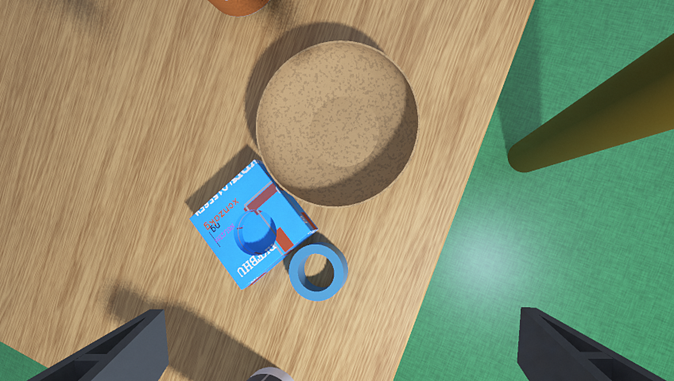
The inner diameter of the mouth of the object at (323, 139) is 13.1 cm.
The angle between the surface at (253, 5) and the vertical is 0°.
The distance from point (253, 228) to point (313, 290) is 7.9 cm.
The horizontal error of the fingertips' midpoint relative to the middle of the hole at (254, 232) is 12.3 cm.
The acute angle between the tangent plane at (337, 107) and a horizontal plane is 0°.
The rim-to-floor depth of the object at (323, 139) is 3.6 cm.
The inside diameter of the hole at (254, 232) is 4.0 cm.
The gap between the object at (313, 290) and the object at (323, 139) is 3.5 cm.
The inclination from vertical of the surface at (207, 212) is 90°.
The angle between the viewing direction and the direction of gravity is 13°.
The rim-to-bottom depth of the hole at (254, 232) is 1.7 cm.
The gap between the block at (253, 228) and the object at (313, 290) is 0.5 cm.
